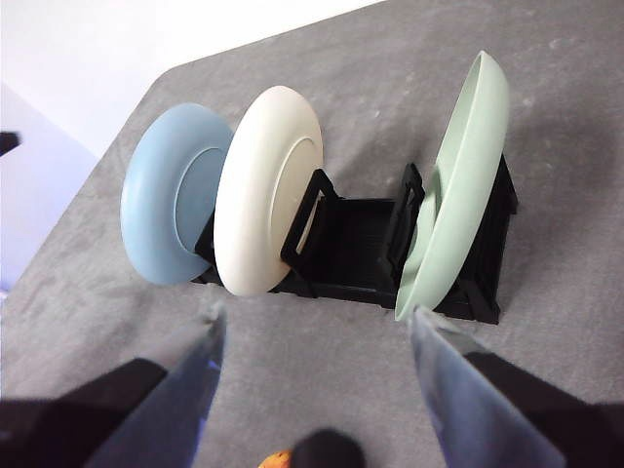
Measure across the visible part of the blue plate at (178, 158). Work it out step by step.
True span ~ 18.8 cm
Opposite edges: (156, 283), (188, 103)
Span in pixels = sqrt((188 - 156)**2 + (283 - 103)**2) = 183 px
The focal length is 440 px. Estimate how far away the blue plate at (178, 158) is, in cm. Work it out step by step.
Distance = focal length * true span / span in pixels = 440 * 18.8 / 183 = 45.2 cm
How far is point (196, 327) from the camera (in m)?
0.111
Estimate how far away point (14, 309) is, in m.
0.761
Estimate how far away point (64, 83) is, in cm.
124.4
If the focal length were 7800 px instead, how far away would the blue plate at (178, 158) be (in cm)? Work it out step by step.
Distance = focal length * true span / span in pixels = 7800 * 18.8 / 183 = 801.3 cm
